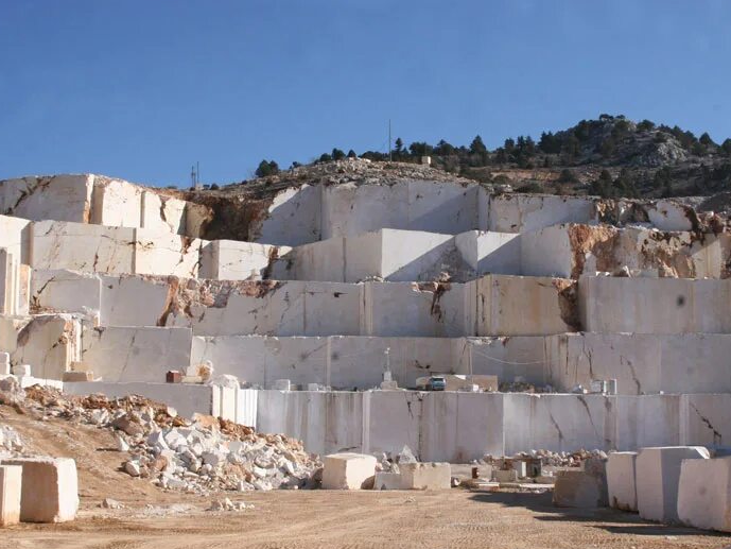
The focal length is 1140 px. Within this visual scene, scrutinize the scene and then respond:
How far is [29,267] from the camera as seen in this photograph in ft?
88.6

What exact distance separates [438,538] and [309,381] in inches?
635

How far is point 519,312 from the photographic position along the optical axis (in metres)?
27.9

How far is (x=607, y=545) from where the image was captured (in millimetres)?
9817

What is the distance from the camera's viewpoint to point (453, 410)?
932 inches

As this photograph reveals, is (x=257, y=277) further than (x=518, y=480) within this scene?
Yes

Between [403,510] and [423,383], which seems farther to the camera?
[423,383]

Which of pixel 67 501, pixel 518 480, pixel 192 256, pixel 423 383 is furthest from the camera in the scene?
pixel 192 256

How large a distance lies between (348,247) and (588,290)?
688 cm

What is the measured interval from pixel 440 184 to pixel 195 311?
1030 cm

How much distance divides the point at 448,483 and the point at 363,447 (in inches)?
174

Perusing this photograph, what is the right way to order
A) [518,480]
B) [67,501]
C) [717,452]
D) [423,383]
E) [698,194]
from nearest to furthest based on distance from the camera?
[67,501]
[717,452]
[518,480]
[423,383]
[698,194]

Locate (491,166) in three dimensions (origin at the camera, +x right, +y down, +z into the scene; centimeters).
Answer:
(717, -615, 6468)

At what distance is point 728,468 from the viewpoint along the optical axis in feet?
33.8

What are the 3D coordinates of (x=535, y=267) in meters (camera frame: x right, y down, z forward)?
(4.64, -0.20, 31.05)

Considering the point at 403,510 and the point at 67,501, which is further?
the point at 403,510

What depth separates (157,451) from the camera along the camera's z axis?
1704 centimetres

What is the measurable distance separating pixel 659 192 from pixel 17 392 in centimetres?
4056

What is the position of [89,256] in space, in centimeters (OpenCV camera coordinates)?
(-701, -46, 2924)

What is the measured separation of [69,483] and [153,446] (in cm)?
563

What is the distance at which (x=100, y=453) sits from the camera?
1628 cm

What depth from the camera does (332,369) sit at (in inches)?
1056

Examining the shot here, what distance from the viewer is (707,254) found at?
3148 cm
